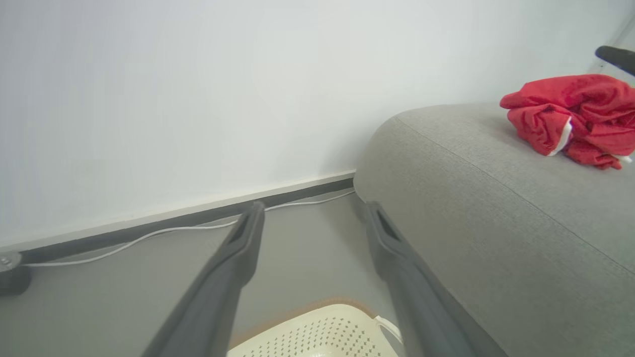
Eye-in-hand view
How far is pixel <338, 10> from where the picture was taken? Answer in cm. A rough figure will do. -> 52 cm
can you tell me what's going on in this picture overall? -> it's a view from a gripper in a plain room with a pale wall and a grey floor. a bundle of red fabric sits on a rounded grey upholstered piece on the right, and part of a cream-coloured basket with holes shows at the bottom. a white cable runs along the floor near the wall.
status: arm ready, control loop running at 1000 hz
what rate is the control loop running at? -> the control loop is running at 1000 hz.
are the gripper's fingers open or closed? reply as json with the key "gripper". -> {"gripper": "open"}
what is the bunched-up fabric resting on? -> the grey upholstered furniture
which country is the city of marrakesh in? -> morocco
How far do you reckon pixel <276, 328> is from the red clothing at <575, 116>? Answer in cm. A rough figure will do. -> 60 cm
